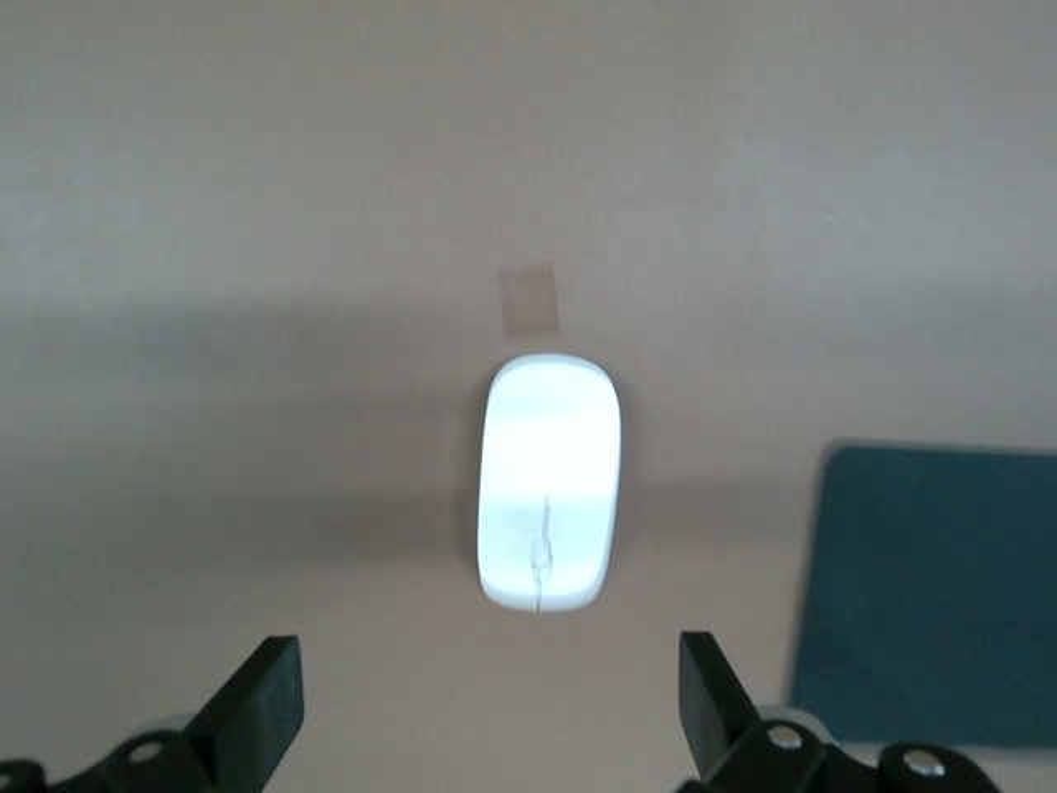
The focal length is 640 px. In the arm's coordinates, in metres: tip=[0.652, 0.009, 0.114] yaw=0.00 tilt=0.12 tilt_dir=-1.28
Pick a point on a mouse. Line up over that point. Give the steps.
Mouse: at (550, 483)
Going straight down, the gripper lands at: (500, 491)
Gap right in the image ≈ 0.022 m
Gap up in the image ≈ 0.003 m
Image right, in the arm's axes = (cos(yaw), sin(yaw)) = (cos(0.00), sin(0.00)) = (1.000, 0.000)
Image up, in the arm's axes = (-sin(yaw), cos(yaw)) = (0.000, 1.000)
Move = gap right × image right + gap up × image up = 0.022 × (1.000, 0.000) + 0.003 × (0.000, 1.000) = (0.022, 0.003) m
Goal = tip + move = (0.652, 0.009) + (0.022, 0.003) = (0.674, 0.012) m
Length of the move = √(0.022² + 0.003²) = 0.022 m
Lined up already (within 0.02 m)? 0.022 ≥ 0.02, so no
